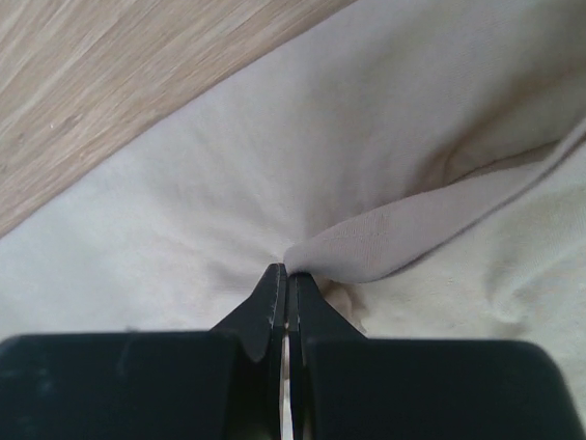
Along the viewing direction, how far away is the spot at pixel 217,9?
about 16.2 centimeters
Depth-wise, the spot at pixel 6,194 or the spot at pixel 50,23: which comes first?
the spot at pixel 50,23
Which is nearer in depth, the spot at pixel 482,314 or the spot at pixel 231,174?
the spot at pixel 482,314
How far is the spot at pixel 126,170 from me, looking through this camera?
about 21.5 centimeters
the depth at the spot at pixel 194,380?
about 3.2 centimeters
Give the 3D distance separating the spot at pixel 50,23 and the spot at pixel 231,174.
about 11.8 centimeters
